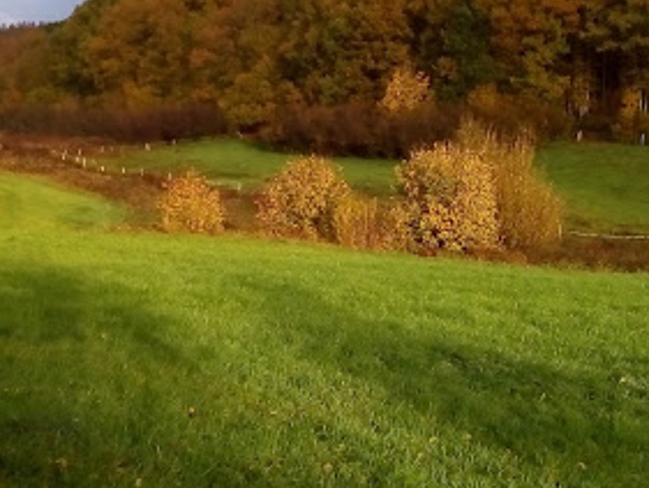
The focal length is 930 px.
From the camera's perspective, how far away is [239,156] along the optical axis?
71530mm

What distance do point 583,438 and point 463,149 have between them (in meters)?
23.1

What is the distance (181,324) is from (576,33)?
63.1m

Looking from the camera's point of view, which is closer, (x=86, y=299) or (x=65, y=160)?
(x=86, y=299)

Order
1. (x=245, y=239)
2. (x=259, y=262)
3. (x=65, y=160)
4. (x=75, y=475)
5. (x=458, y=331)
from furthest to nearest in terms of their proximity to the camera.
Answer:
(x=65, y=160)
(x=245, y=239)
(x=259, y=262)
(x=458, y=331)
(x=75, y=475)

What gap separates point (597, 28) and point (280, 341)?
61427 mm

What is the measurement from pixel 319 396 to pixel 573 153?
177 feet

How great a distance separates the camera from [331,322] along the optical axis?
533 inches

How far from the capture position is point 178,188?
31.2 m

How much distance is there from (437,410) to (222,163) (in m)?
59.4

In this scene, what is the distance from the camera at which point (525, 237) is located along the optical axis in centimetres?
3130

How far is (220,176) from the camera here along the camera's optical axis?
2369 inches

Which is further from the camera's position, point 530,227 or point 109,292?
point 530,227

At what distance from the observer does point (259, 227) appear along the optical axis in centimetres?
3211

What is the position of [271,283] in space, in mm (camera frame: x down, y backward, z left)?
(662, -16598, 936)

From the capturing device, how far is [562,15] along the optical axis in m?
69.6

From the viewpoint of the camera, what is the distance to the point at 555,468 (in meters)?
8.25

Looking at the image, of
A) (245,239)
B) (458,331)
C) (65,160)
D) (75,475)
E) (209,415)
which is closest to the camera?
(75,475)

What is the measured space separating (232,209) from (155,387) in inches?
1152

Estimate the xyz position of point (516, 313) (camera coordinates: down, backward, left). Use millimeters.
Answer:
(1061, -14791, -3024)

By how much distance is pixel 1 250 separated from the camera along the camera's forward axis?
63.1ft

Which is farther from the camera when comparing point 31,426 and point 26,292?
point 26,292

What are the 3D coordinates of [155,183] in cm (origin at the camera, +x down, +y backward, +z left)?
(-323, -4893, 889)
